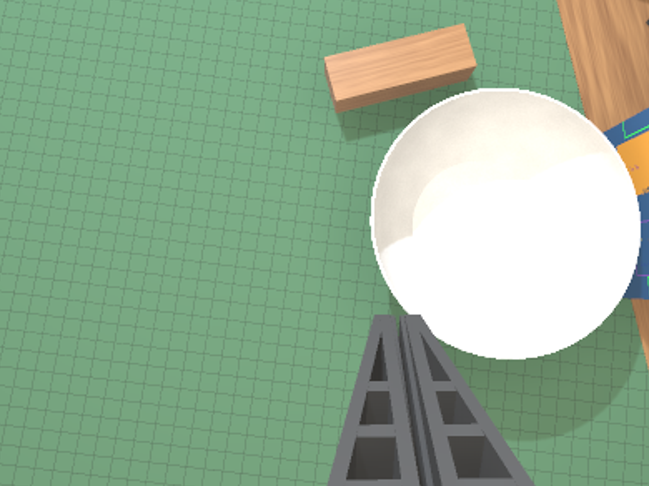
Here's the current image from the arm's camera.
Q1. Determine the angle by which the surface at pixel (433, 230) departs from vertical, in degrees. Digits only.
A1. 90

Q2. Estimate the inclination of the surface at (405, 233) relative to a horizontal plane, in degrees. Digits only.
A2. 45

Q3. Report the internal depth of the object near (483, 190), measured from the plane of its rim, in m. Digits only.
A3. 0.04

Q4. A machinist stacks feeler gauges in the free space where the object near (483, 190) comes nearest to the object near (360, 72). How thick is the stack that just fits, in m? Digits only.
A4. 0.02

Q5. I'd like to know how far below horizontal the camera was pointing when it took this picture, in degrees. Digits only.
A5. 86

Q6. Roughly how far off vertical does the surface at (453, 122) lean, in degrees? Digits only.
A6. 27

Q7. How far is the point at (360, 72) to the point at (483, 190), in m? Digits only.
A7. 0.08

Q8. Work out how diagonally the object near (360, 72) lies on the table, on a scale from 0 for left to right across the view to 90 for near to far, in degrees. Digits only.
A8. 15

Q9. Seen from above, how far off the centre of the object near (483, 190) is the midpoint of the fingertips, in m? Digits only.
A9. 0.07

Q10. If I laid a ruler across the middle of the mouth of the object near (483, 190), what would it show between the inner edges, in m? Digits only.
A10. 0.11

